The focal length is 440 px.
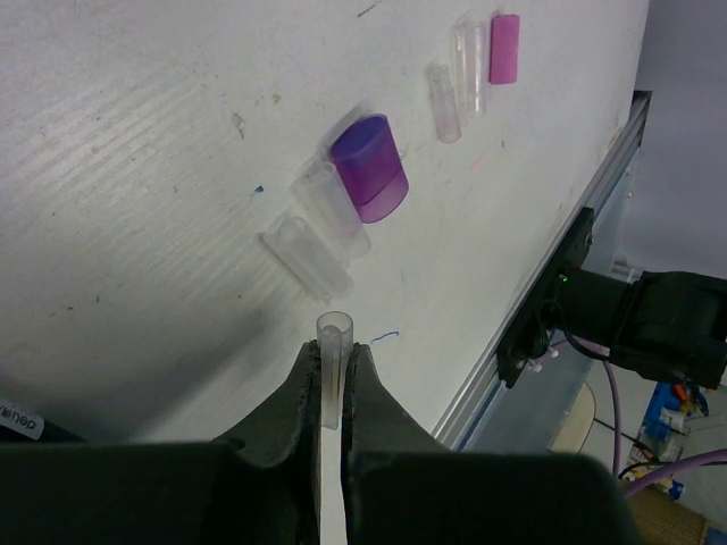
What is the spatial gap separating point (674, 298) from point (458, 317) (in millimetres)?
197

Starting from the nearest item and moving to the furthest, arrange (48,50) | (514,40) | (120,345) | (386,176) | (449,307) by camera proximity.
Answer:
(48,50) < (120,345) < (386,176) < (514,40) < (449,307)

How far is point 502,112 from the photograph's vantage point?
0.25 metres

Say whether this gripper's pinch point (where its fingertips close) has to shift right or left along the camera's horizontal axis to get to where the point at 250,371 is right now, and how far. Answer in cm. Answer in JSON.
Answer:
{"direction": "left", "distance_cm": 3.5}

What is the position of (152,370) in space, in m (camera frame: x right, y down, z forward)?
(-0.063, 0.027, 0.127)

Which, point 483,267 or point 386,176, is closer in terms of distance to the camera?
point 386,176

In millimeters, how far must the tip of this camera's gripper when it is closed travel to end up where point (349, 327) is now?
18

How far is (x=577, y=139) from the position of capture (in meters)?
0.38

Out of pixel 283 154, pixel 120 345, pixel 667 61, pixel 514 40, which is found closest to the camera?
pixel 120 345

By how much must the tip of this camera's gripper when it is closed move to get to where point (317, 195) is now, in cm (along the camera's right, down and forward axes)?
(-1.0, -5.2, 0.4)

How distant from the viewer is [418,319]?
0.822ft

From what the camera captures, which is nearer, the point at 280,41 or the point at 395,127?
the point at 280,41

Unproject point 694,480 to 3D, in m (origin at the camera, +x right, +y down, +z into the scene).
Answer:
(1.627, 1.028, 2.199)

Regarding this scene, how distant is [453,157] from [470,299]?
11.3 cm

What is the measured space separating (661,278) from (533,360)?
16.5cm

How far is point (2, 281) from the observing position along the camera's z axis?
0.301 feet

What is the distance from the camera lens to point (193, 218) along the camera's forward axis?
12.2 cm

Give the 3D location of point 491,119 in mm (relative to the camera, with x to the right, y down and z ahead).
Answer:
(67, -86, 244)

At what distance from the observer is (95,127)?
0.10 metres

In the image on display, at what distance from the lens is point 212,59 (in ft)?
0.37

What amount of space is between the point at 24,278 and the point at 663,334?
0.41 meters

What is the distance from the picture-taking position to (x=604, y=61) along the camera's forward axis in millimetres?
373

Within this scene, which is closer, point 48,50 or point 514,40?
point 48,50

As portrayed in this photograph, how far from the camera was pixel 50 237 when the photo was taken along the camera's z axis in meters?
0.10

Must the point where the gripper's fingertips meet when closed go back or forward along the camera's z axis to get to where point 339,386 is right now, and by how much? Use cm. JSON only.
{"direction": "back", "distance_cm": 4.5}

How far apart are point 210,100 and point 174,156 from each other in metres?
0.02

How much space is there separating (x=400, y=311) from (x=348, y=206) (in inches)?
3.29
